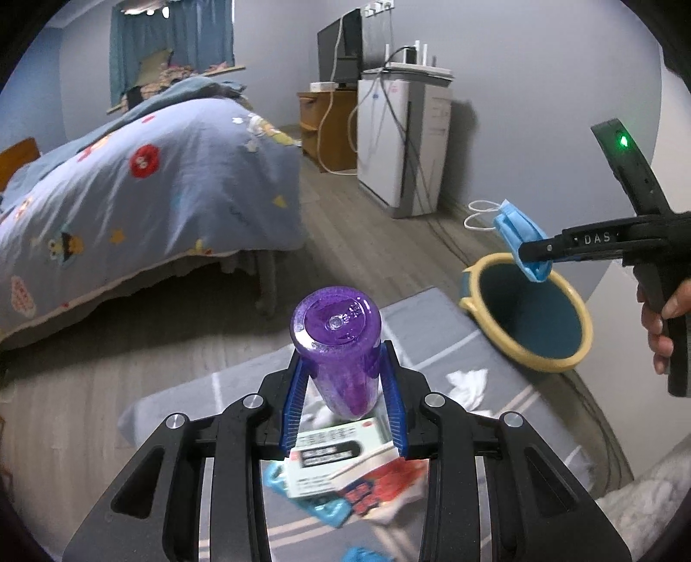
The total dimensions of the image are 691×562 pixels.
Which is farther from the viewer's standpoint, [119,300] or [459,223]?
[459,223]

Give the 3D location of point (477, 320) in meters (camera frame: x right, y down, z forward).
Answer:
(0.193, 0.051, 0.355)

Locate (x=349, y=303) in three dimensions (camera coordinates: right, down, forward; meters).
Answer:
(0.001, 0.007, 0.103)

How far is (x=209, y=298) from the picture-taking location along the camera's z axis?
73.1cm

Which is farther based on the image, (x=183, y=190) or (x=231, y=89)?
(x=231, y=89)

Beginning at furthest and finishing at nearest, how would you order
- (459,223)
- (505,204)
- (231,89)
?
(459,223) → (231,89) → (505,204)

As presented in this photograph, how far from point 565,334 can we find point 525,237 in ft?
1.137

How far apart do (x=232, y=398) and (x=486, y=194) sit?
1026mm

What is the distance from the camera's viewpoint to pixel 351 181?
138.1 cm

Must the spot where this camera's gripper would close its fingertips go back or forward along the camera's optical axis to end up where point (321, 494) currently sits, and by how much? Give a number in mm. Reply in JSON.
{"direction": "forward", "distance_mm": 64}

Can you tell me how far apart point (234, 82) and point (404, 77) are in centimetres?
69.2

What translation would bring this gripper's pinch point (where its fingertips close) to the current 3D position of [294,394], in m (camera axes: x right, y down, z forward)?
(-0.017, 0.003, -0.046)

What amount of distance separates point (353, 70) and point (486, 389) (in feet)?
4.924

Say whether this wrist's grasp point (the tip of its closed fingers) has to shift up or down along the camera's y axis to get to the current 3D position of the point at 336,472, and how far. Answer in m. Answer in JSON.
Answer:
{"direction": "down", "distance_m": 0.138}

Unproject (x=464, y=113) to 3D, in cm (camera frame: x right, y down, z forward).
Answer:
(46.7, -68.0, 80.9)

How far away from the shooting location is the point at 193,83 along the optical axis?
47.2 centimetres

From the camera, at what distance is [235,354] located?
59.7 centimetres

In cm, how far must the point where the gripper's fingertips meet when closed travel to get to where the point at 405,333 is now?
25.1

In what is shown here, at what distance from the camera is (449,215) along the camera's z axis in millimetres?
1105

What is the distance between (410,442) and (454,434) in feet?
0.041

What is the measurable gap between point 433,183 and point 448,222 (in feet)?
0.587

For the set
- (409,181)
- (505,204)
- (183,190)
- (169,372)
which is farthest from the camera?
(409,181)

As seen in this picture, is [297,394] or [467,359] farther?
[467,359]

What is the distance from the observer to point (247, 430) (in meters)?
0.063

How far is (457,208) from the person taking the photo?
1.045 meters

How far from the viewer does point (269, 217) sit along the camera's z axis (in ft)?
1.809

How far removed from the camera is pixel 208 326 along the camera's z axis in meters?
0.657
